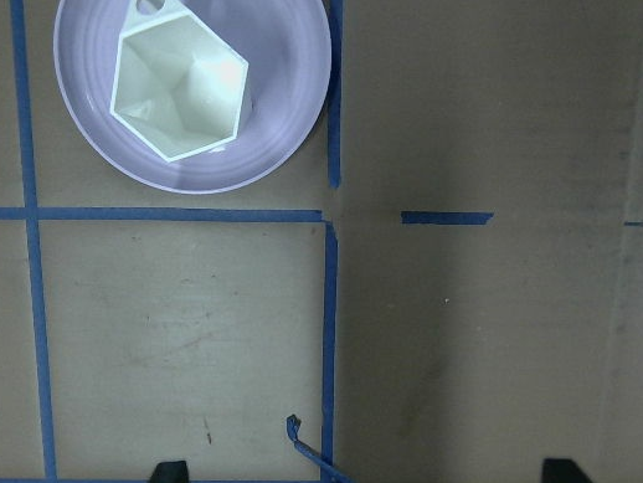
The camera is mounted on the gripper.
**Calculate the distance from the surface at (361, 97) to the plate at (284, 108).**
0.060 m.

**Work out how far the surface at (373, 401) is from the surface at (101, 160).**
0.299 m.

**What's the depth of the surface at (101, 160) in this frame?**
0.455 m.

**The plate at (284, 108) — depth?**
0.440 m.

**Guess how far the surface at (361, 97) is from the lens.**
0.447 m.

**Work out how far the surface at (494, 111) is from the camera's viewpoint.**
0.450 m.

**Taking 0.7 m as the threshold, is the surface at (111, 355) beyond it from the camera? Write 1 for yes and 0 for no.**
0

